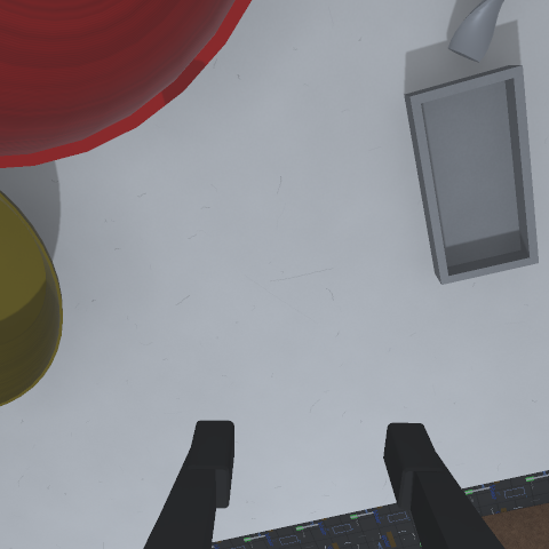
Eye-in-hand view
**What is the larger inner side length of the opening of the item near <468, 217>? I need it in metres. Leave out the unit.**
0.06

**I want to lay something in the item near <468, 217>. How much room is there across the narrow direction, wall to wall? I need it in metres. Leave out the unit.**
0.03

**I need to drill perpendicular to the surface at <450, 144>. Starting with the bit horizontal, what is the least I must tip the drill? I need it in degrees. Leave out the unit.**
90

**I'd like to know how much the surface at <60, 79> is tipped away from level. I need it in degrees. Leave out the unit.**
48

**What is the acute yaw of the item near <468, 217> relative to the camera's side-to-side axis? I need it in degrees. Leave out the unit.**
74

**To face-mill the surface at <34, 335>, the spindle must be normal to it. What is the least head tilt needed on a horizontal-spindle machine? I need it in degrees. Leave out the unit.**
39

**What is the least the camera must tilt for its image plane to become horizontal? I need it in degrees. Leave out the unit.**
24

